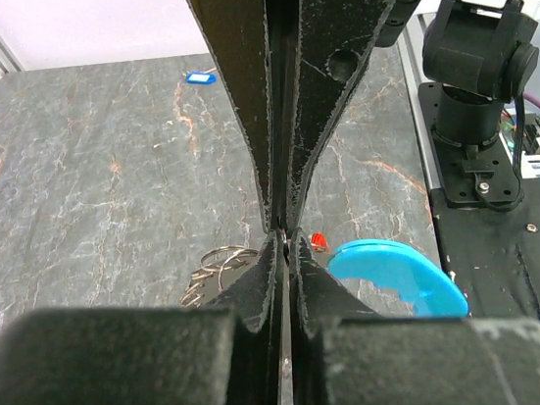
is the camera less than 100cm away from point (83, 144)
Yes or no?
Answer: Yes
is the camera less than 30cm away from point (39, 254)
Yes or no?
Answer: No
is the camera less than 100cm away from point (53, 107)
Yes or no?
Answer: Yes
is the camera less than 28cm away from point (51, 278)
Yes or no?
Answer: No
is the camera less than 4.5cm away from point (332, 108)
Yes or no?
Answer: No
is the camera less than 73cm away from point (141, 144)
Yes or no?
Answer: Yes
